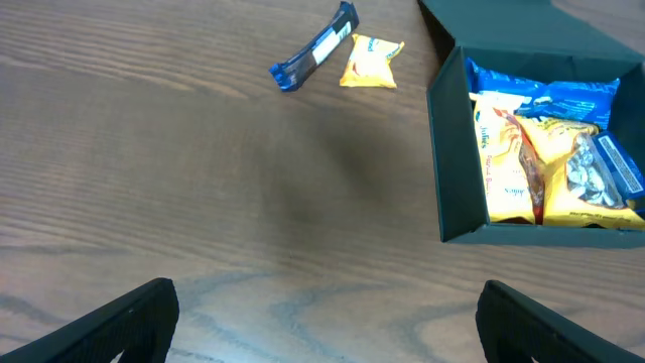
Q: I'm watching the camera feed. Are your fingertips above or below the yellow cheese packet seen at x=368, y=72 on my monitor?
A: Below.
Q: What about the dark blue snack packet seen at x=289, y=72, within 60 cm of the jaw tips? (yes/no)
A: Yes.
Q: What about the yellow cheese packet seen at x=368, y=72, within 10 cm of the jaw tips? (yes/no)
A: No.
